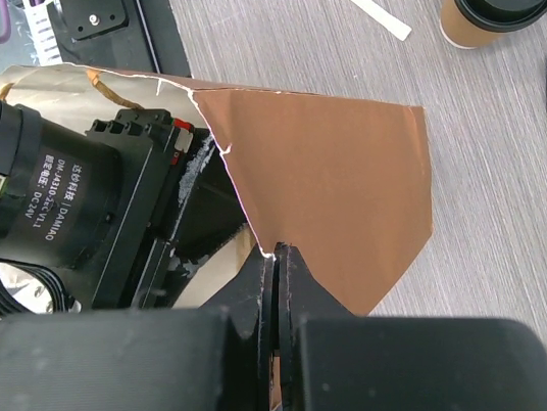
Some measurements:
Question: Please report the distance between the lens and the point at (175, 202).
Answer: 17.4 cm

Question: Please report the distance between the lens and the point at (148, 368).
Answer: 3.2 cm

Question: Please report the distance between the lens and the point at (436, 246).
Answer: 43.4 cm

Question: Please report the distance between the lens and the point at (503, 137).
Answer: 42.0 cm

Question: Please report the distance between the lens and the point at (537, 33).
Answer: 41.1 cm

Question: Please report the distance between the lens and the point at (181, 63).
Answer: 46.3 cm

